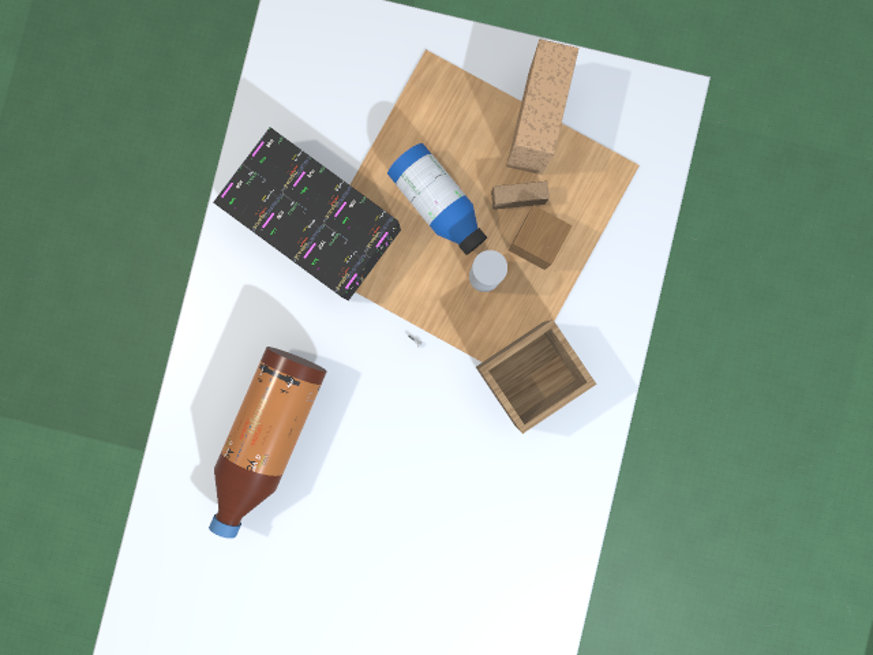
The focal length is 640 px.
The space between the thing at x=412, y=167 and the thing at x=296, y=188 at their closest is 2.5 centimeters.
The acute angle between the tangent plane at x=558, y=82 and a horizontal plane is 0°.
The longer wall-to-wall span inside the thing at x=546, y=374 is 7.7 centimeters.
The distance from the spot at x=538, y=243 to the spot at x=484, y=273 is 7.5 centimeters.
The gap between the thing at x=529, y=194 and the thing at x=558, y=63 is 1.4 centimeters.
